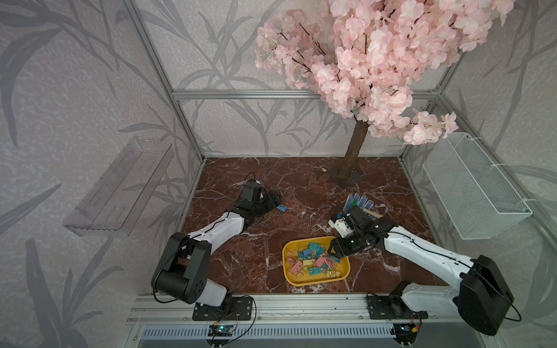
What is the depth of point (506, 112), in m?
0.69
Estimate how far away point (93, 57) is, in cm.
61.0
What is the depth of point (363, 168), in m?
1.18
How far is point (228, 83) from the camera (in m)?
0.94
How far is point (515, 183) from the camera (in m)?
0.63
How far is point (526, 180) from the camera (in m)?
0.62
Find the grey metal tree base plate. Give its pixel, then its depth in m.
(344, 174), 1.097 m
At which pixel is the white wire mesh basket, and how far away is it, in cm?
(485, 207), 61.1 cm
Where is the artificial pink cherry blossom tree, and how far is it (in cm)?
(358, 60), 48.1 cm
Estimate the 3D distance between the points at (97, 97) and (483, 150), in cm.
123.0
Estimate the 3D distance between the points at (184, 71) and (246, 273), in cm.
86.7
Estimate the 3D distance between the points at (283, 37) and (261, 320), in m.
0.93
